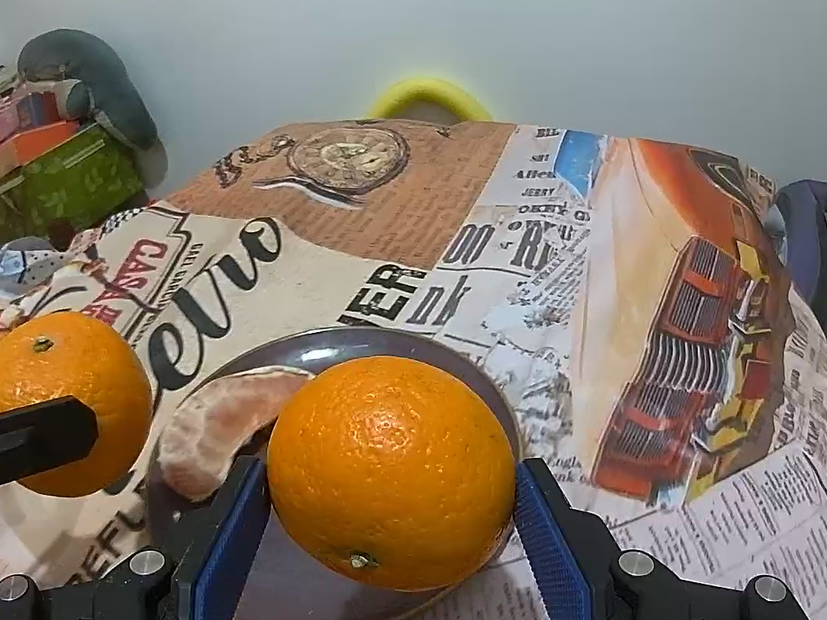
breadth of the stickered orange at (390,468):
0.057 metres
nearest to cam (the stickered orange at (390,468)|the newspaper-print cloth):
The stickered orange
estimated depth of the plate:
0.188 metres
